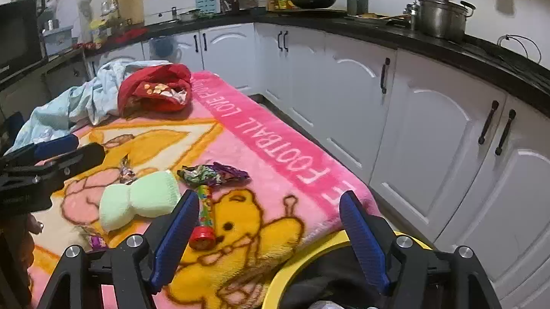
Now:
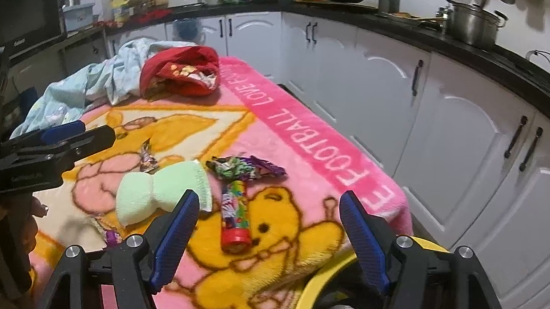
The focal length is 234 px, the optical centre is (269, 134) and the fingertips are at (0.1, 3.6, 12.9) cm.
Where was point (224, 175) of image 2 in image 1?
[191, 181]
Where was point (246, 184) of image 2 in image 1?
[211, 188]
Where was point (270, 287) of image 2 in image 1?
[236, 280]
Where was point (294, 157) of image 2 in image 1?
[259, 161]
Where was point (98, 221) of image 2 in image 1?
[84, 229]
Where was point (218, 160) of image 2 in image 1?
[187, 169]
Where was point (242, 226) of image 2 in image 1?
[205, 224]
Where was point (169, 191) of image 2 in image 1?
[144, 198]
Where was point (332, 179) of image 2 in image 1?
[293, 179]
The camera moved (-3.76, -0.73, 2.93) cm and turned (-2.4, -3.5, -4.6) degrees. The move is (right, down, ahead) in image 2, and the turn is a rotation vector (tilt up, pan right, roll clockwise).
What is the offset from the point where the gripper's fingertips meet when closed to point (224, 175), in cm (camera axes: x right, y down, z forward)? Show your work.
Match in image 1: (191, 181)
Lens distortion: too large to triangulate
Depth ≈ 29.4 cm
Right of the camera ≈ -5.8 cm
Down from the camera ≈ 5.3 cm
Offset = (right, down, depth) − fingertips = (-5.8, 5.3, 29.4) − (0.1, 3.6, 12.9) = (-5.9, 1.7, 16.5) cm
Between the fingers? no
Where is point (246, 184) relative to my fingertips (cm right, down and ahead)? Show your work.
Match in image 1: (211, 188)
Lens distortion: too large to triangulate
Depth ≈ 31.9 cm
Right of the camera = (x − centre x) × depth ÷ focal length = (246 − 269) × 31.9 ÷ 234 = -3.1 cm
Down from the camera = (y − centre y) × depth ÷ focal length = (184 − 134) × 31.9 ÷ 234 = 6.8 cm
Offset = (right, down, depth) − fingertips = (-3.1, 6.8, 31.9) − (0.1, 3.6, 12.9) = (-3.2, 3.2, 19.0) cm
Between the fingers? no
